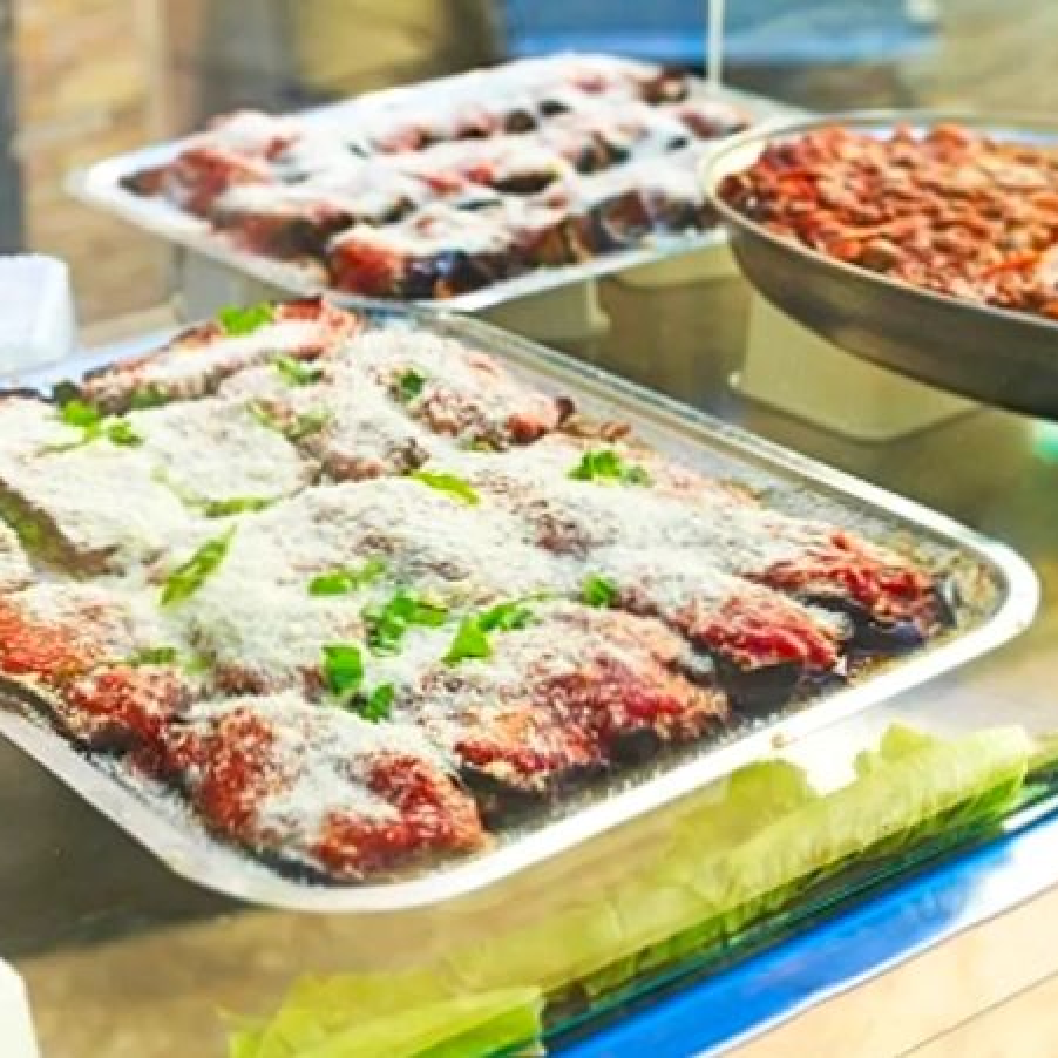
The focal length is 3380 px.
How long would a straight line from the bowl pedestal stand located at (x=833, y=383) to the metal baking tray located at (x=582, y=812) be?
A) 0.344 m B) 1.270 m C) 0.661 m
A

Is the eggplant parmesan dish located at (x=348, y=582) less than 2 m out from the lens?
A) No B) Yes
B

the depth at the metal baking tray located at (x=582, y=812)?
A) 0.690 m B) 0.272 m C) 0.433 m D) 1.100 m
D

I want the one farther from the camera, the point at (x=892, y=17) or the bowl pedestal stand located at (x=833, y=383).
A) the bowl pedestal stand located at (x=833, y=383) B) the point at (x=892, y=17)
B

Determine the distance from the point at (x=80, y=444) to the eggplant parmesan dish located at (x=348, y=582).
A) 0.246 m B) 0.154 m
B

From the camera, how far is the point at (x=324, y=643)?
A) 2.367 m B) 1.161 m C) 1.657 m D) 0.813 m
B

